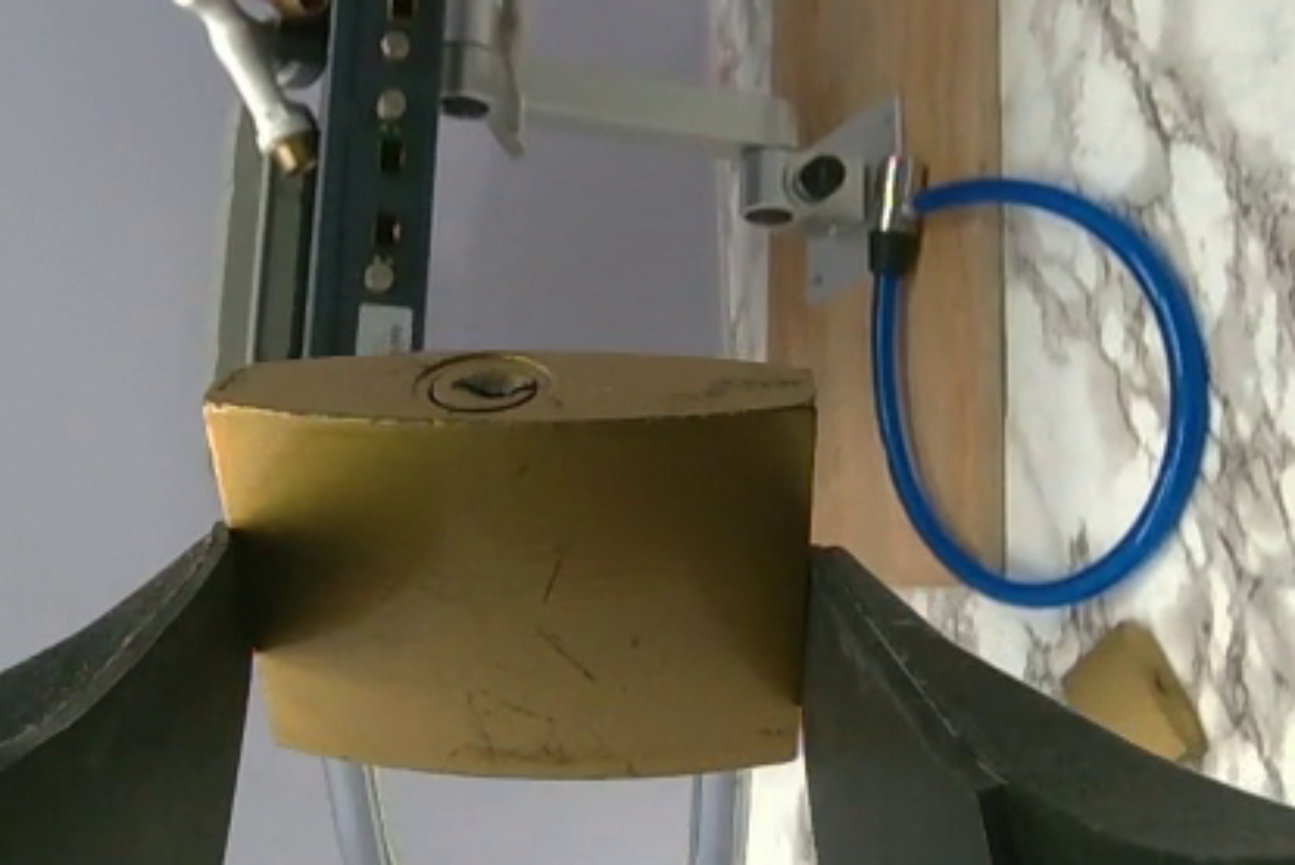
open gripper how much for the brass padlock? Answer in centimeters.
roughly 6.1 centimetres

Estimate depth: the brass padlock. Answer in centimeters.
roughly 13.2 centimetres

